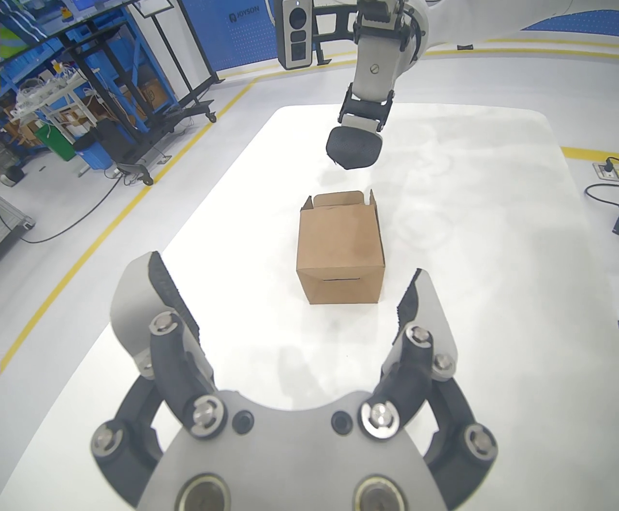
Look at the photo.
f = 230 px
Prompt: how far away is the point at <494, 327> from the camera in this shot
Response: 0.228m

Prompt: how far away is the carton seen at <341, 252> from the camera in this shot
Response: 0.224m

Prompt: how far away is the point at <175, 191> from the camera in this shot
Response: 1.720m

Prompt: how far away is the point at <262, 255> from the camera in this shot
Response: 0.344m

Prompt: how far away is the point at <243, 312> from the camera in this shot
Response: 0.296m

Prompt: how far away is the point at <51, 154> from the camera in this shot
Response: 3.490m

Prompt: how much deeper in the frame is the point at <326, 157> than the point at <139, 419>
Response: 0.380m

